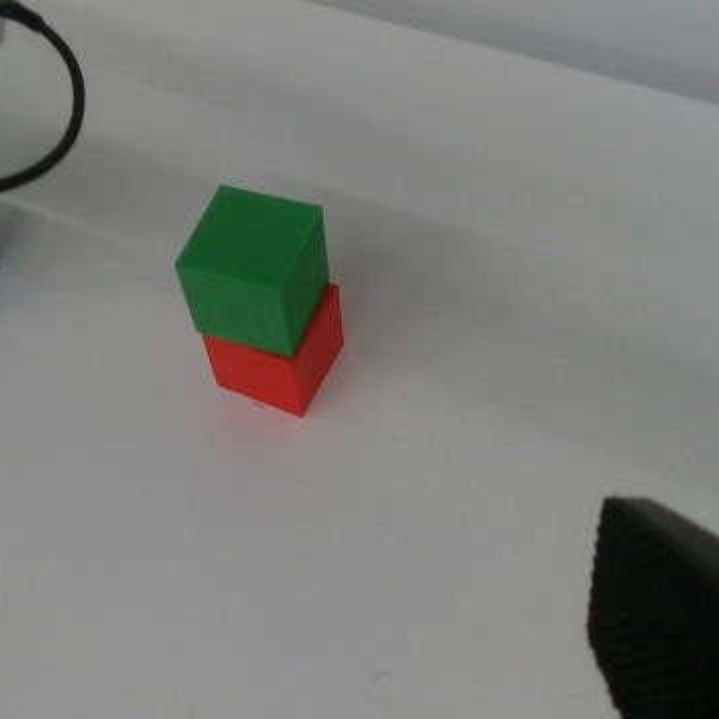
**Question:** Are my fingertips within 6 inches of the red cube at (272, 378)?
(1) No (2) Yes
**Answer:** 1

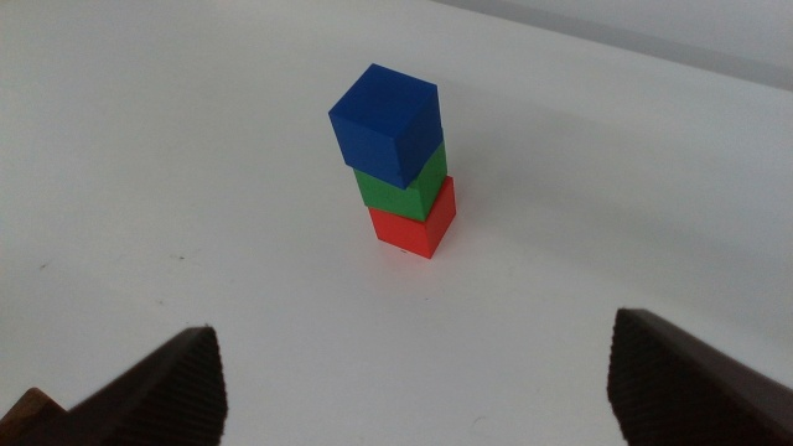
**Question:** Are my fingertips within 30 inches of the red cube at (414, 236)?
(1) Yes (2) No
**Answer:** 1

